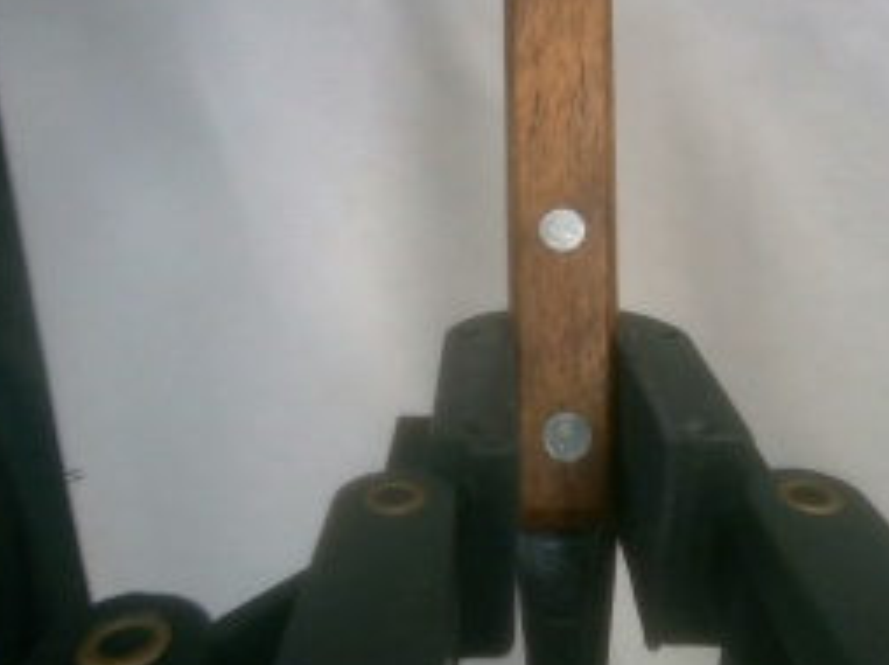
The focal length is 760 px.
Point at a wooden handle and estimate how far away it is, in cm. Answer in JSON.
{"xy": [561, 145], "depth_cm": 8.8}
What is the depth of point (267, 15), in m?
0.19
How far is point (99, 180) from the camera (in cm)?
17.8
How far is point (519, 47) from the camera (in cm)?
8.8
